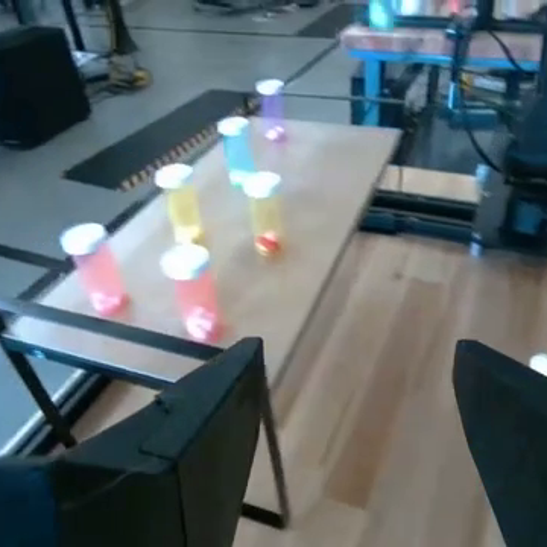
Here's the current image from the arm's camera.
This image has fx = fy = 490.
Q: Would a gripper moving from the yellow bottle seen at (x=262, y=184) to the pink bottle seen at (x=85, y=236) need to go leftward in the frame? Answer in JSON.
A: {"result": "yes"}
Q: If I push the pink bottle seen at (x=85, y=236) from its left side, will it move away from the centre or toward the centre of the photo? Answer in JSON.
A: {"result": "toward the centre"}
